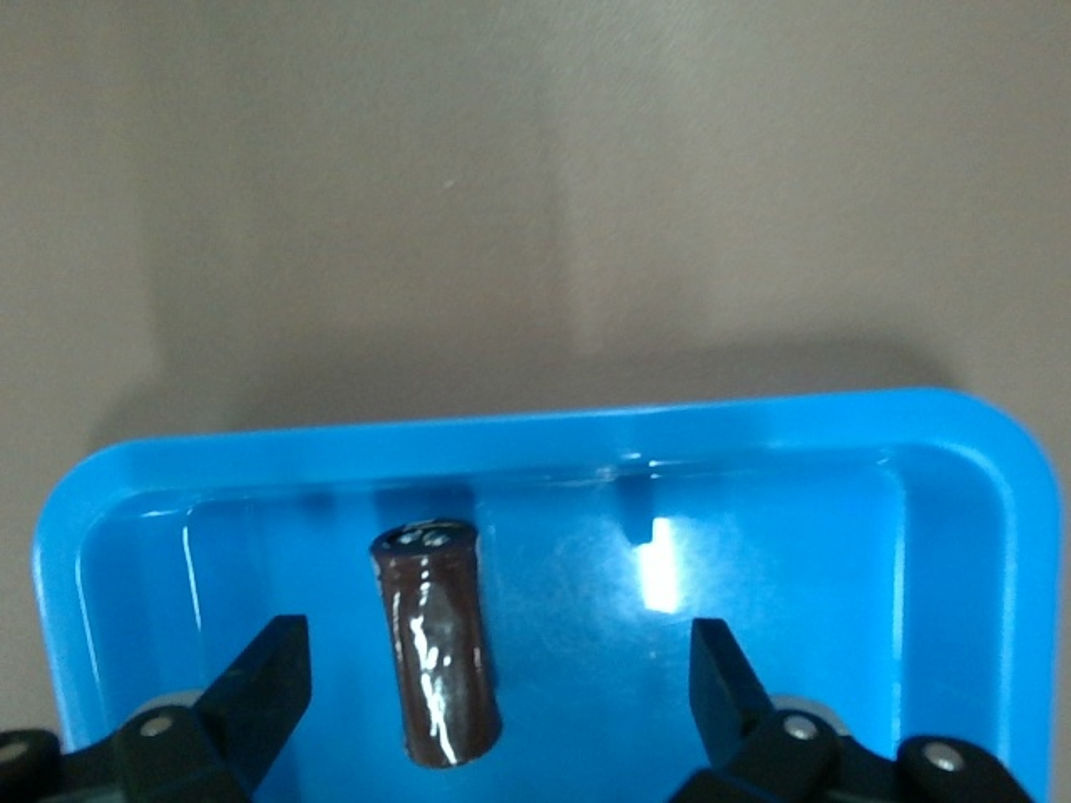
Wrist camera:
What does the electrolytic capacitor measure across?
1.0 inches, roughly.
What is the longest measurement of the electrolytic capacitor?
I'd guess 2.6 inches.
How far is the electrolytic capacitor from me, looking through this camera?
The electrolytic capacitor sits about 6.7 inches away.
